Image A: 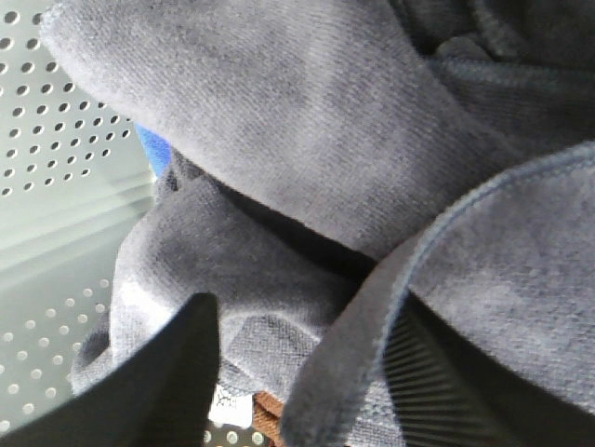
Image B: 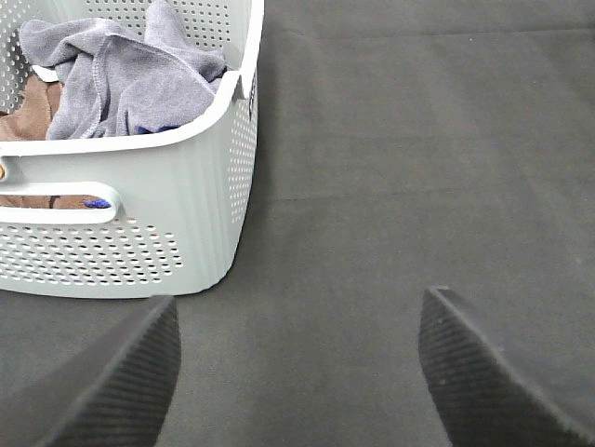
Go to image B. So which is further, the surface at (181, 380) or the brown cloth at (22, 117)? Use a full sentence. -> In terms of distance to the camera, between the surface at (181, 380) and the brown cloth at (22, 117) the larger belongs to the brown cloth at (22, 117).
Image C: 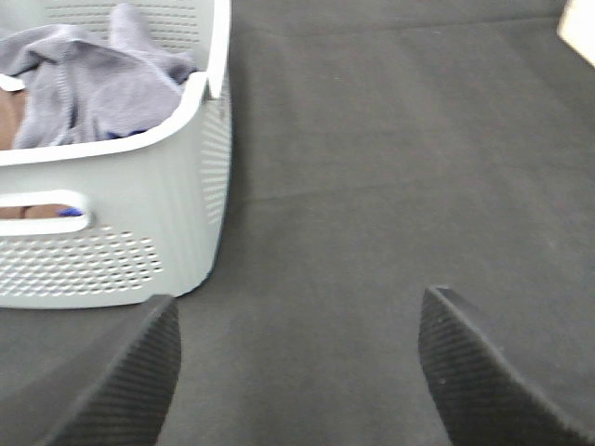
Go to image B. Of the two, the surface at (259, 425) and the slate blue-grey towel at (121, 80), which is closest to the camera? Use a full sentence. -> Of the surface at (259, 425) and the slate blue-grey towel at (121, 80), the lower depth value goes to the surface at (259, 425).
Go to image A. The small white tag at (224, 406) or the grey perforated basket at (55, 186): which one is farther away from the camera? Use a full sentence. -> Comparing the grey perforated basket at (55, 186) and the small white tag at (224, 406), the more distant object is the grey perforated basket.
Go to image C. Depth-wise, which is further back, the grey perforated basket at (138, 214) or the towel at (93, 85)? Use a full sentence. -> Of the grey perforated basket at (138, 214) and the towel at (93, 85), the one sitting further away is the towel.
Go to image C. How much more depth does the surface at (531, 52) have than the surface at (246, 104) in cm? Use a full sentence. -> Depth-wise, the surface at (531, 52) exceeds the surface at (246, 104) by 9.4 cm.
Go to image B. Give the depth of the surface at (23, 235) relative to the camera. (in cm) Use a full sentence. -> The range from the camera to the surface at (23, 235) is 31.2 cm.
